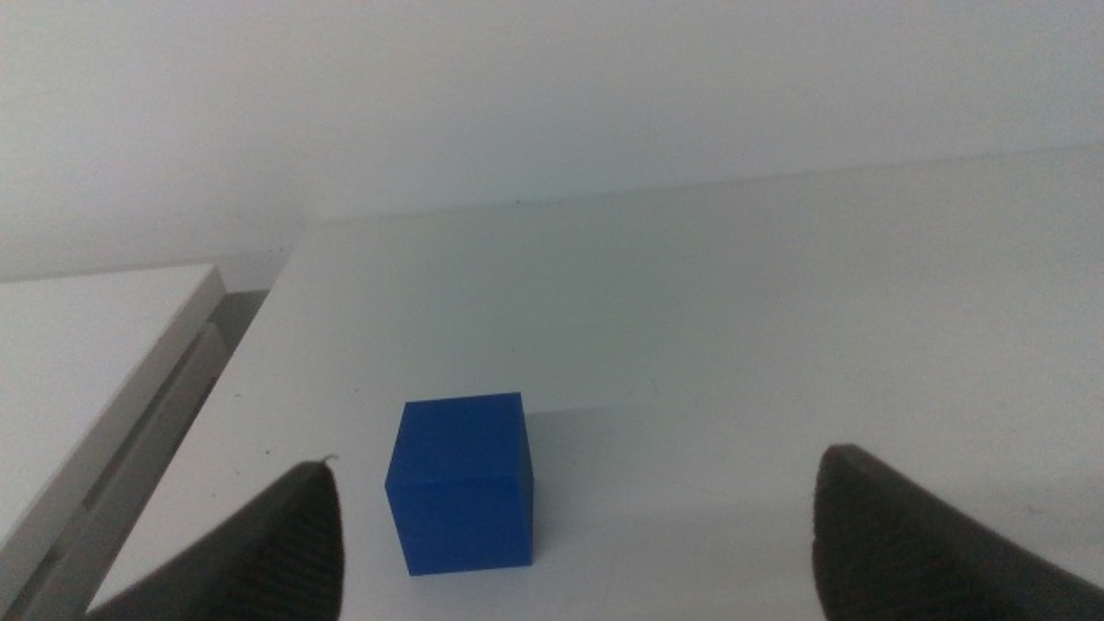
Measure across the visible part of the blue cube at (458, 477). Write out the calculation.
Actual size ≈ 6.8 cm
Edges: (451, 399), (467, 569)
Apparent size = sqrt((467 - 451)^2 + (569 - 399)^2) = 171 px
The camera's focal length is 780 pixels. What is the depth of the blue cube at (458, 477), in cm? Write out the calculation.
Depth = focal length * actual size / apparent size = 780 * 6.8 / 171 = 31.0 cm
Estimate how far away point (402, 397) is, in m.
0.421
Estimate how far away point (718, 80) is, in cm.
57.4
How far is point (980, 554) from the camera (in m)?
0.084
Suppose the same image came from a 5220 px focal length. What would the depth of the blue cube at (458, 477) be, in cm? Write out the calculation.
Depth = focal length * actual size / apparent size = 5220 * 6.8 / 171 = 207.6 cm
